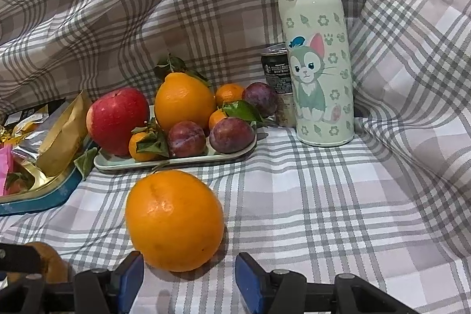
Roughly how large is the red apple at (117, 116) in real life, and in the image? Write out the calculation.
Actual size ≈ 8.0 cm
Opposite edges: (100, 148), (133, 87)
Size in pixels = √((133 − 100)² + (148 − 87)²) = 69 px
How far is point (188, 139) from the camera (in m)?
0.293
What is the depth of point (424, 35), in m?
0.162
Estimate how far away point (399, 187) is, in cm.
21.3
